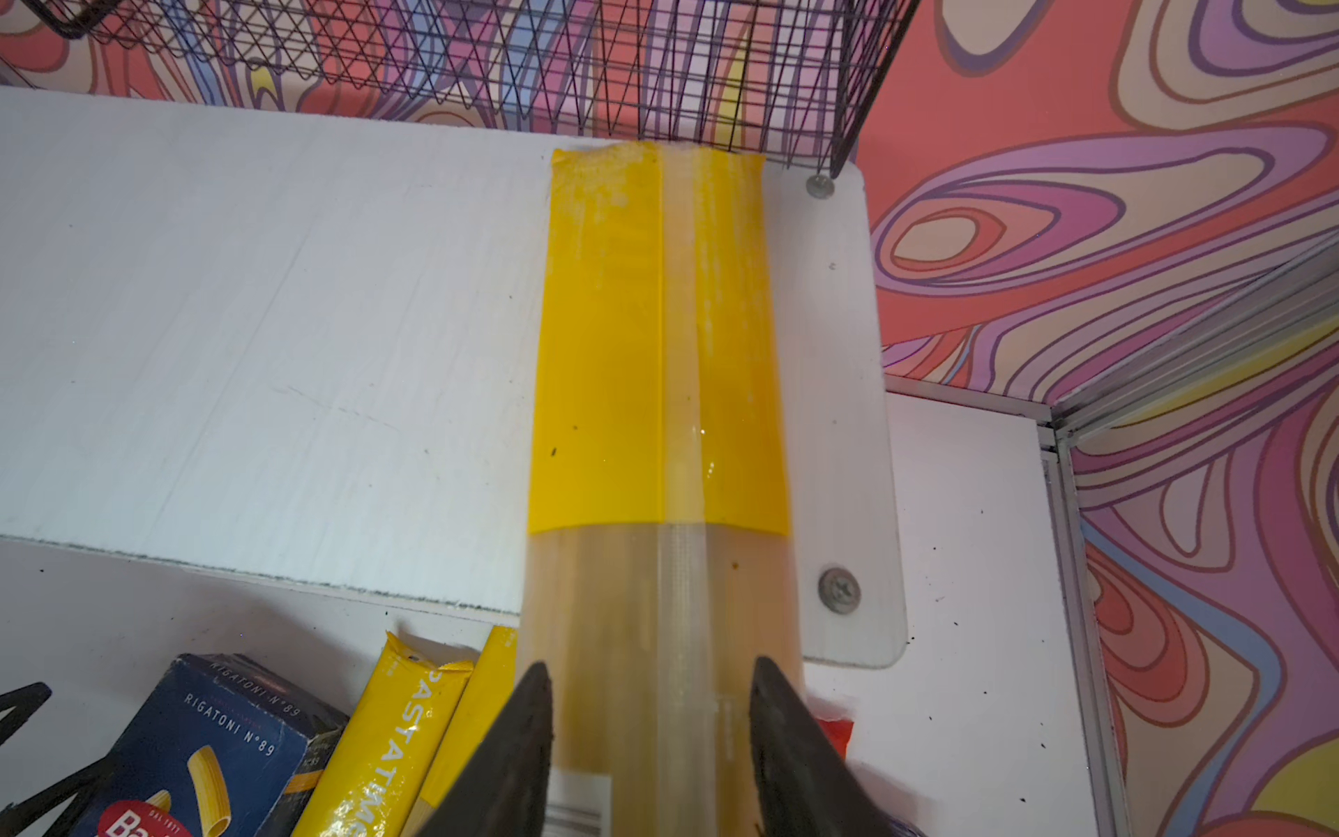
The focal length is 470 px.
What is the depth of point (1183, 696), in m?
0.411
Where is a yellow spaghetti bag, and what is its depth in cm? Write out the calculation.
Pixel: (369, 786)
Edges: (344, 732), (426, 771)
Size in the image = √((426 − 344)² + (771 − 732)²) = 91 px
Real size ≈ 7.8 cm
Depth = focal length × real size / size in the image = 470 × 7.8 / 91 = 40.3 cm
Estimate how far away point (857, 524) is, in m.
0.149
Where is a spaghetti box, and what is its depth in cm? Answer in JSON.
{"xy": [220, 754], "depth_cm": 36.7}
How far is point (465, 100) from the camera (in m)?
0.413
